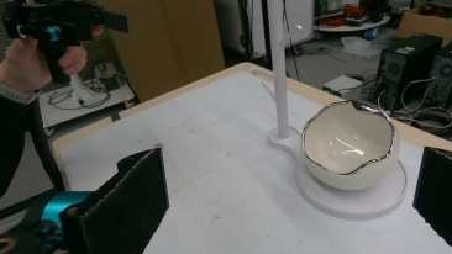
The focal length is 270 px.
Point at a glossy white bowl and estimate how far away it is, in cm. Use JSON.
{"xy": [350, 135], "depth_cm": 41.1}
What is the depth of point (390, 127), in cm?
34.4
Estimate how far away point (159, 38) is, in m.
1.84
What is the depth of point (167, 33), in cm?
184.7
